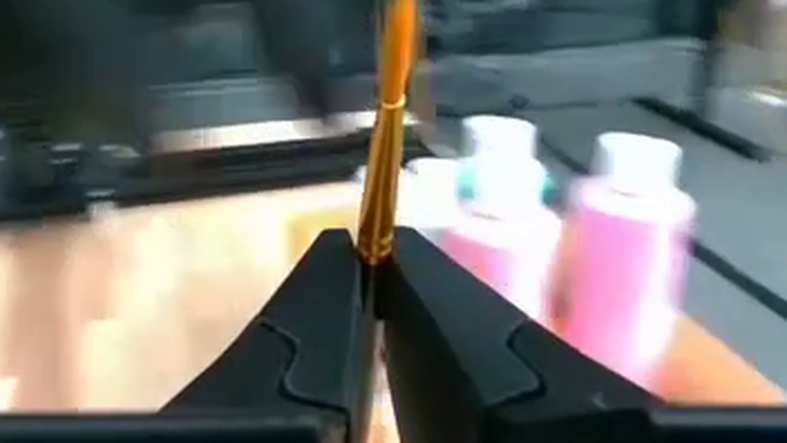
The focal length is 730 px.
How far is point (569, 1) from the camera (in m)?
3.962
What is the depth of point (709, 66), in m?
3.039
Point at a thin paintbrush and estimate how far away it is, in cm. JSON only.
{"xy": [374, 251], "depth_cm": 9.5}
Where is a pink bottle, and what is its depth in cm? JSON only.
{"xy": [633, 215], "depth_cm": 34.5}
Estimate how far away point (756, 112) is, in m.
3.263
